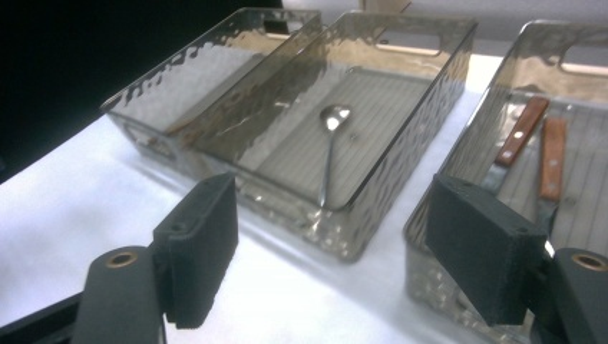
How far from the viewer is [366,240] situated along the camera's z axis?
0.808 ft

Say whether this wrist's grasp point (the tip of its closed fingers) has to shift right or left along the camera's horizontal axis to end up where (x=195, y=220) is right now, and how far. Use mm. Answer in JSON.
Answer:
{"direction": "left", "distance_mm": 33}

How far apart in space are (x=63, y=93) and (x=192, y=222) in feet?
2.006

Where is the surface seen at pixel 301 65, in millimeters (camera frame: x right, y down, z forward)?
(-2, -123, 359)

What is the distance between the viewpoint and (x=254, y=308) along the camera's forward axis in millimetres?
242

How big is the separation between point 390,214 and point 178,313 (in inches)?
8.94

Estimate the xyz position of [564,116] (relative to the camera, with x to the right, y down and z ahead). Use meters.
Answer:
(0.251, -0.053, 0.298)

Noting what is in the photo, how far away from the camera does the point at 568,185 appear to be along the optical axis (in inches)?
9.88

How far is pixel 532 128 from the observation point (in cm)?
28.6

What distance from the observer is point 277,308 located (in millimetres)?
238

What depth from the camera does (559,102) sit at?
1.015 feet

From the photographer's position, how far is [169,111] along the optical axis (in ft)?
1.429

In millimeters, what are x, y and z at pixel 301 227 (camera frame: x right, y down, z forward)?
(-1, 44, 249)

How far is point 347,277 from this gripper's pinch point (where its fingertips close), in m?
0.152

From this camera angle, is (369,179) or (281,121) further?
(281,121)

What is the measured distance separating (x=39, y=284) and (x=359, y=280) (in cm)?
31.1

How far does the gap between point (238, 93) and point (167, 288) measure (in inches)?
11.10

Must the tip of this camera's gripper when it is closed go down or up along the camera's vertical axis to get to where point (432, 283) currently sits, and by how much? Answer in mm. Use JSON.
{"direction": "down", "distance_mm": 59}

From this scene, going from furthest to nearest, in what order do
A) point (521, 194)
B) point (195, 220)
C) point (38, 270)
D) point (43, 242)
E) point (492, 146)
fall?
point (43, 242), point (38, 270), point (492, 146), point (521, 194), point (195, 220)

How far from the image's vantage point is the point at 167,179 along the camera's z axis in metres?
0.367

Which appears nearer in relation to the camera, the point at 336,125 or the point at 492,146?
the point at 492,146

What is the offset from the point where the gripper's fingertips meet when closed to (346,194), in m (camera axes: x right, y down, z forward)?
(0.031, 0.014, 0.180)

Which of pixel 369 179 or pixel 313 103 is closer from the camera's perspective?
pixel 369 179

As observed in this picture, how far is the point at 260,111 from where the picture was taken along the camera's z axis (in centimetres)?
34.9

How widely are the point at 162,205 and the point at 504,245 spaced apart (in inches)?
13.32

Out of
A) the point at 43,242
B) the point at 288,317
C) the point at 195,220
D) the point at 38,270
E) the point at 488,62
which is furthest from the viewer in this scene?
the point at 488,62

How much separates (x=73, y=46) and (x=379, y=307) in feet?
2.000
